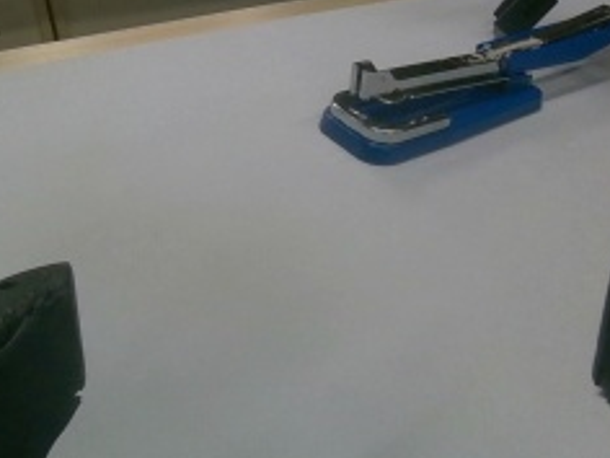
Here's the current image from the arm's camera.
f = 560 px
Operator: Guess how far pixel column 50, row 179 is from the lens.
Robot: around 10 inches
Operator: What's the depth to pixel column 231, row 58?
Robot: around 15 inches
Operator: Does the camera see the stapler at column 456, row 86 from a shorter distance than pixel column 562, row 213?
Robot: no
